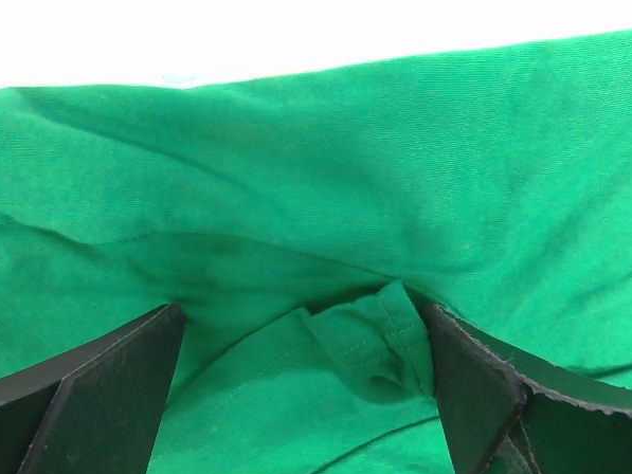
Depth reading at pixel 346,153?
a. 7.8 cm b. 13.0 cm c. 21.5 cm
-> b.
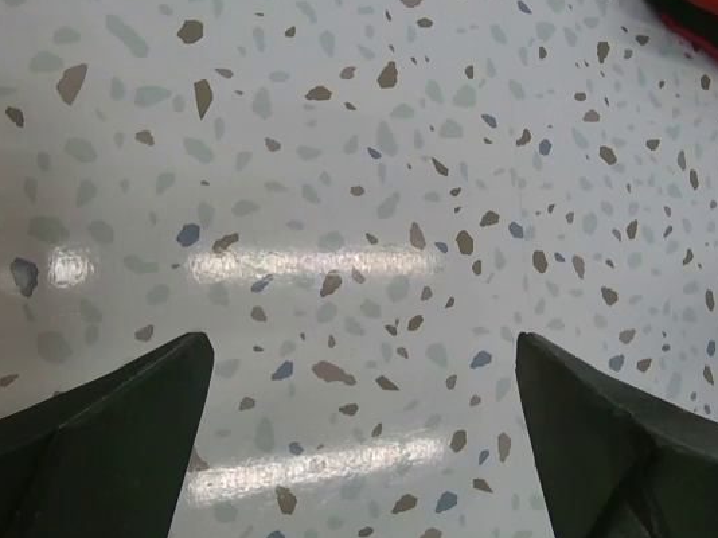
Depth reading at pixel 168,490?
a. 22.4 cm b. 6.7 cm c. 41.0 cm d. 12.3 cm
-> d.
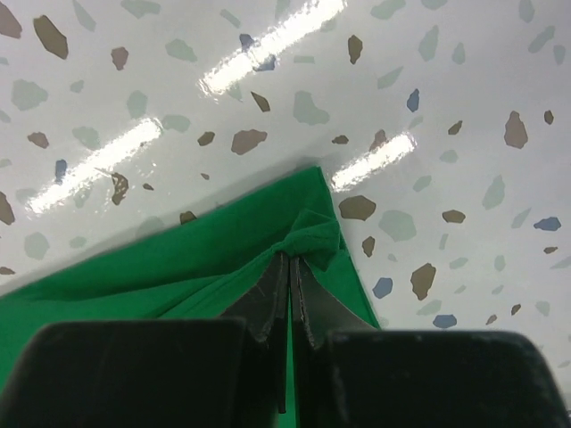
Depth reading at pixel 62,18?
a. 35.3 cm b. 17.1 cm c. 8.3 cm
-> b.
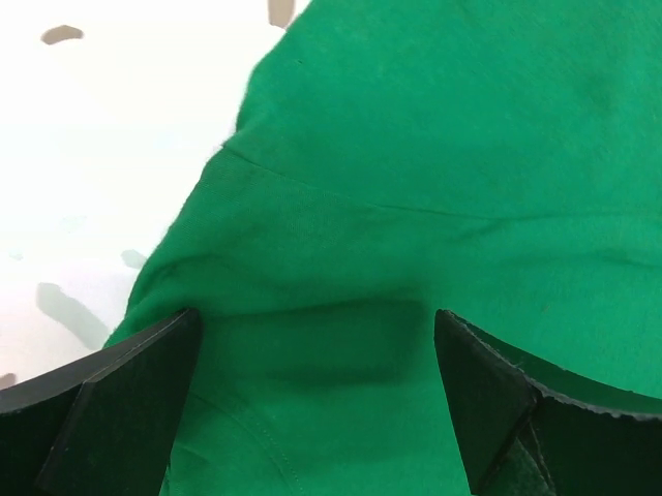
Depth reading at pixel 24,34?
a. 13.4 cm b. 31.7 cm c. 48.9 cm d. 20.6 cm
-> a.
